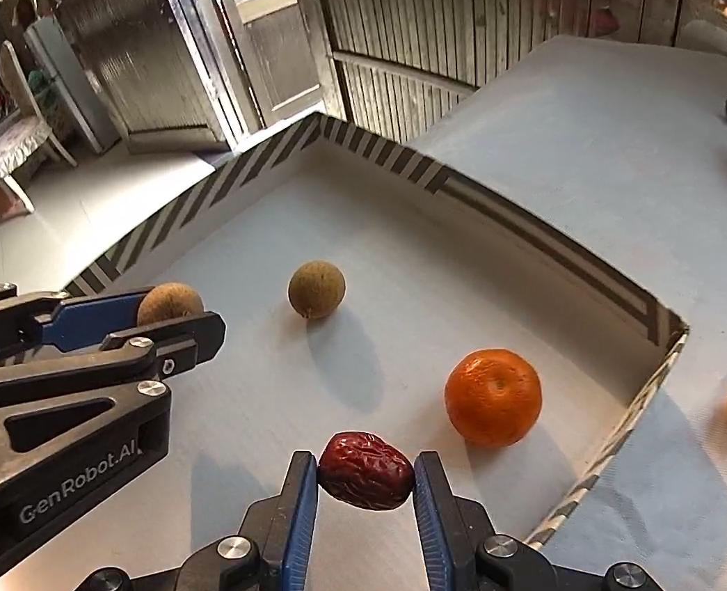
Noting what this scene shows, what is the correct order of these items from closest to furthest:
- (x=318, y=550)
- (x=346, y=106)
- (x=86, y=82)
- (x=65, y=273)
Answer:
(x=318, y=550) < (x=346, y=106) < (x=65, y=273) < (x=86, y=82)

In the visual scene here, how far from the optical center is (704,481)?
0.119 metres

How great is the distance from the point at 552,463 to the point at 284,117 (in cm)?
206.0

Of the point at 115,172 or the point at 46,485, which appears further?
the point at 115,172

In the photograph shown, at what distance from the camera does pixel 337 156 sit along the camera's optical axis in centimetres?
24.7

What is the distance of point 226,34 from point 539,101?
1667 millimetres

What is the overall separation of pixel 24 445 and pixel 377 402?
126mm

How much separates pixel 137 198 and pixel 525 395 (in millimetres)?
2025

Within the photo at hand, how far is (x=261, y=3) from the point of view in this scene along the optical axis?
148.7 centimetres

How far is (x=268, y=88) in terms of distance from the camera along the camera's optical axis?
1.781 metres

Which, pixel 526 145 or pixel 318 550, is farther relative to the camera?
pixel 526 145

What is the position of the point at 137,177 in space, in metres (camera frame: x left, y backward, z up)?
(1.114, -1.883, 0.623)

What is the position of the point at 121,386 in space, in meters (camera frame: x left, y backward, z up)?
(0.057, -0.087, -0.020)

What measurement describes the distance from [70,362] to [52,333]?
1.94 inches

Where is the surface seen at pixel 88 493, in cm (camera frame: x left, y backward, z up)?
(5.6, -6.6, -3.8)

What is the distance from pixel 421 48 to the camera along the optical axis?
74.7 cm

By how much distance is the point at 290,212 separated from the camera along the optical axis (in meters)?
0.238

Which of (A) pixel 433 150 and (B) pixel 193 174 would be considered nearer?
(A) pixel 433 150

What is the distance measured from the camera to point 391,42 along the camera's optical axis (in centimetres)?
79.3

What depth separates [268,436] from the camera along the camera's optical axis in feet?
0.529

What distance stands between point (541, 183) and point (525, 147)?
0.125 ft

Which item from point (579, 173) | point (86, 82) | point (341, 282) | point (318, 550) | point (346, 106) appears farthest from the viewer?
point (86, 82)

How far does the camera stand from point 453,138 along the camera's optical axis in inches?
10.65
